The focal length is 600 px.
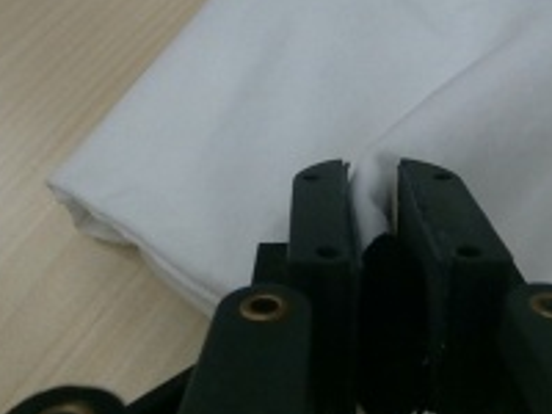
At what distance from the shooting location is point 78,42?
0.261 m

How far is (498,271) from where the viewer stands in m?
0.074

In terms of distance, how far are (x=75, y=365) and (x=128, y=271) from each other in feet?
0.095

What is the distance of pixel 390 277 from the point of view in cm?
9.4

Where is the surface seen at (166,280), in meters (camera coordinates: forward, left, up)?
(0.171, 0.030, -0.020)

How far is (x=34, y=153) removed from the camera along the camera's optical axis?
8.97 inches

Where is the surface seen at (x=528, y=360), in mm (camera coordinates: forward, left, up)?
(63, -27, -16)

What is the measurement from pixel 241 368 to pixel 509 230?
3.81 inches

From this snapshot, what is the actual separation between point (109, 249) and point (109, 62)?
0.300ft

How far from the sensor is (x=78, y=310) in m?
0.182

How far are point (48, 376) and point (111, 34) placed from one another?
0.480ft

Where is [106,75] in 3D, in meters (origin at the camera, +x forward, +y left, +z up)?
(0.241, 0.067, 0.052)

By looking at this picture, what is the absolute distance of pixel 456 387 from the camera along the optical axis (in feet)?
0.259

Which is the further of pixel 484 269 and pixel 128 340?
pixel 128 340

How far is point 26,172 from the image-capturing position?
22.3cm

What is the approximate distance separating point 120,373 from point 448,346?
11.2 cm

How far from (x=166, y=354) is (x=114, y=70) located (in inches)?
4.93

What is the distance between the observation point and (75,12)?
10.86 inches

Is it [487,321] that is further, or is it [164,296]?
[164,296]

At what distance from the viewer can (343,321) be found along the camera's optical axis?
0.079 m
